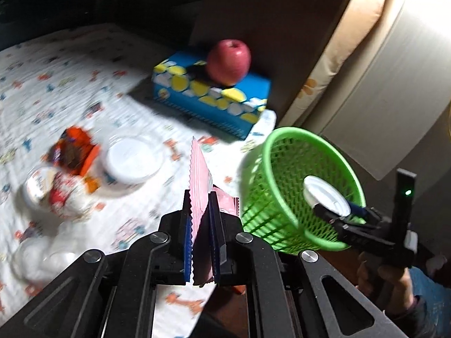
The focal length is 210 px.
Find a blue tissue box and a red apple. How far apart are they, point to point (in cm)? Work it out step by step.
Blue tissue box: at (211, 95), depth ≈ 38.3 cm
Red apple: at (229, 62), depth ≈ 35.0 cm
Gap across the image ≈ 6.0 cm
Depth gap = 38.3 − 35.0 = 3.3 cm
Distance = √(gap across the image² + depth gap²) = √(6.0² + 3.3²) = 6.8 cm
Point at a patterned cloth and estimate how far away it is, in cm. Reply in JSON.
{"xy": [66, 74], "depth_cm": 44.1}
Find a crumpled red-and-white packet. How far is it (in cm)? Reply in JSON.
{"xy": [59, 195], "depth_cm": 19.4}
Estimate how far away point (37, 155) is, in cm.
28.4
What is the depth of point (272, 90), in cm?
49.2
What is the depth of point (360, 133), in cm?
61.6
